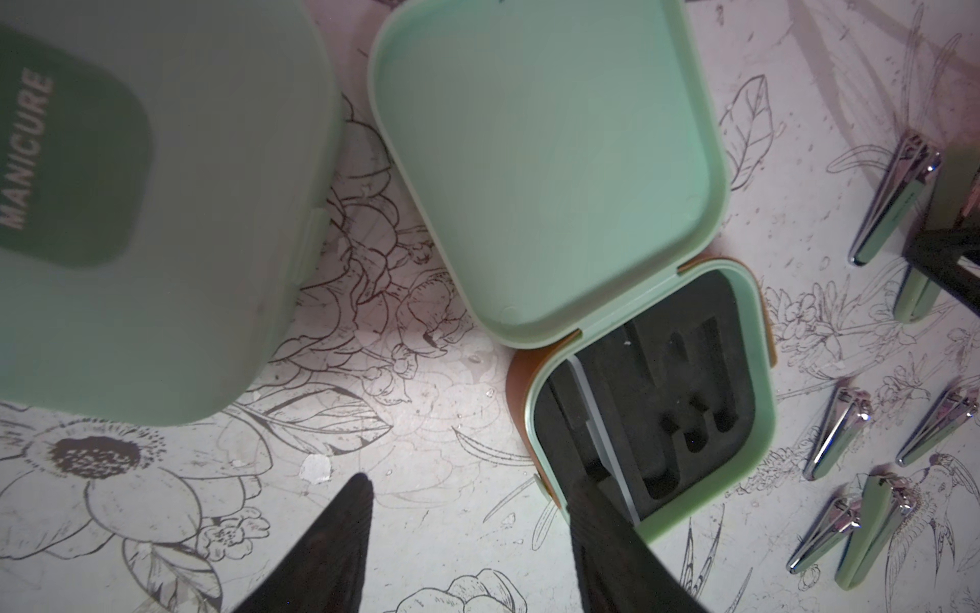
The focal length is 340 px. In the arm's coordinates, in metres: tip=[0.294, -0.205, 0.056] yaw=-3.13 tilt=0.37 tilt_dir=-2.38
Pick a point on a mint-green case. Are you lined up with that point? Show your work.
Mint-green case: at (542, 105)
Where the gripper would land: (443, 411)
Offset right in the picture ≈ 0.036 m
Offset up in the picture ≈ 0.105 m
Picture right, in the arm's axes = (cos(yaw), sin(yaw)) = (cos(-3.13), sin(-3.13)) = (-1.000, -0.012)
Picture up, in the arm's axes = (-sin(yaw), cos(yaw)) = (0.012, -1.000)
Move = offset right × picture right + offset up × picture up = 0.036 × (-1.000, -0.012) + 0.105 × (0.012, -1.000) = (-0.035, -0.105) m
New position = tip + move = (0.294, -0.205) + (-0.035, -0.105) = (0.259, -0.310) m
Length of the move = √((-0.035)² + (-0.105)²) = 0.111 m
Lined up (within 0.02 m)? 0.111 ≥ 0.02, so no
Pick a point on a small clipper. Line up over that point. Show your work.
Small clipper: at (849, 414)
Where the gripper would land: (443, 411)
Offset right in the picture ≈ 0.225 m
Offset up in the picture ≈ -0.031 m
Picture right, in the arm's axes = (cos(yaw), sin(yaw)) = (cos(-3.13), sin(-3.13)) = (-1.000, -0.012)
Picture up, in the arm's axes = (-sin(yaw), cos(yaw)) = (0.012, -1.000)
Move = offset right × picture right + offset up × picture up = 0.225 × (-1.000, -0.012) + (-0.031) × (0.012, -1.000) = (-0.225, 0.028) m
New position = tip + move = (0.294, -0.205) + (-0.225, 0.028) = (0.069, -0.177) m
Length of the move = √((-0.225)² + 0.028²) = 0.227 m
Lined up before the move (within 0.02 m)? 0.227 ≥ 0.02, so no
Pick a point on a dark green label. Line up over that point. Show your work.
Dark green label: at (73, 118)
Where the gripper would land: (443, 411)
Offset right in the picture ≈ -0.080 m
Offset up in the picture ≈ 0.090 m
Picture right, in the arm's axes = (cos(yaw), sin(yaw)) = (cos(-3.13), sin(-3.13)) = (-1.000, -0.012)
Picture up, in the arm's axes = (-sin(yaw), cos(yaw)) = (0.012, -1.000)
Move = offset right × picture right + offset up × picture up = -0.080 × (-1.000, -0.012) + 0.090 × (0.012, -1.000) = (0.081, -0.089) m
New position = tip + move = (0.294, -0.205) + (0.081, -0.089) = (0.375, -0.294) m
Length of the move = √(0.081² + (-0.089)²) = 0.120 m
Lined up before the move (within 0.02 m)? 0.120 ≥ 0.02, so no
